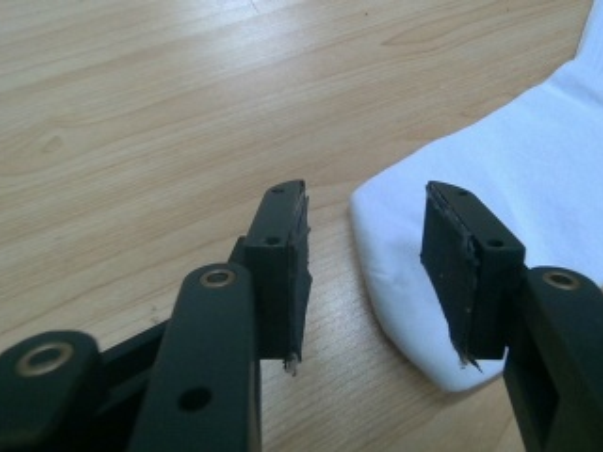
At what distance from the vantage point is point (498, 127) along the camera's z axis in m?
0.17

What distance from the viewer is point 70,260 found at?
0.503 feet

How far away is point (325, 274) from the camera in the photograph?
14.7 cm

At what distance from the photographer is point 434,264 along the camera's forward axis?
0.10 m

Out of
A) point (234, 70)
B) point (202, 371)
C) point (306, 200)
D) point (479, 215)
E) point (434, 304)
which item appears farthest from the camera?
point (234, 70)

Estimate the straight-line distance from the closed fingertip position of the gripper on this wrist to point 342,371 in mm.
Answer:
57

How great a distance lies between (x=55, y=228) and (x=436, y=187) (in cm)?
13.8

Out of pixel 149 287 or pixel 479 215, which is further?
pixel 149 287

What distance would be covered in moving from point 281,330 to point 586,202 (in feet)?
0.45

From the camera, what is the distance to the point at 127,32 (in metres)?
0.21

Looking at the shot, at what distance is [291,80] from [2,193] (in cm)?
12.5

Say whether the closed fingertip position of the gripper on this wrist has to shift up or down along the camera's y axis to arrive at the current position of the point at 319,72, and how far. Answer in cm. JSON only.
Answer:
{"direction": "up", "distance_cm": 6.8}

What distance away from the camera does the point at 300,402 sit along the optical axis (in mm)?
128

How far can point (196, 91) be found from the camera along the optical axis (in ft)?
0.62

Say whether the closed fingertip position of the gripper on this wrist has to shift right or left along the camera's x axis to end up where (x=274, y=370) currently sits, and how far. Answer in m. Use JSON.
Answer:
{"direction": "left", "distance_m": 0.023}

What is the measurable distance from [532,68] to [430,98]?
0.06m

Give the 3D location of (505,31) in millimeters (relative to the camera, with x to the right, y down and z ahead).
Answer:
(106, -102, 203)

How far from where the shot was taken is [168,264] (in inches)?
5.95

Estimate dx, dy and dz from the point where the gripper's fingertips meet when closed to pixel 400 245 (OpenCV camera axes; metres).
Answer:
(0.021, 0.012, 0.039)

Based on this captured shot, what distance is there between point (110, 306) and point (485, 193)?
14.3 centimetres

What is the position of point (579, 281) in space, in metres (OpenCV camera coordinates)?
(0.051, 0.010, 0.070)

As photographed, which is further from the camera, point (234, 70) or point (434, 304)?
point (234, 70)

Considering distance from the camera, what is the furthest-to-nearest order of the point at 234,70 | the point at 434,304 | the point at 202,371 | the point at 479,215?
the point at 234,70 → the point at 434,304 → the point at 479,215 → the point at 202,371

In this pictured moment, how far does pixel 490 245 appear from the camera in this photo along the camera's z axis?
78 millimetres

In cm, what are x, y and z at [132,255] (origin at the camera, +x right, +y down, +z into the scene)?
(-6.0, 1.1, 15.3)

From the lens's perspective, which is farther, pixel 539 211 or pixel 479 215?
pixel 539 211

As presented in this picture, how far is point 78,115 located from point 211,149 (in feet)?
0.20
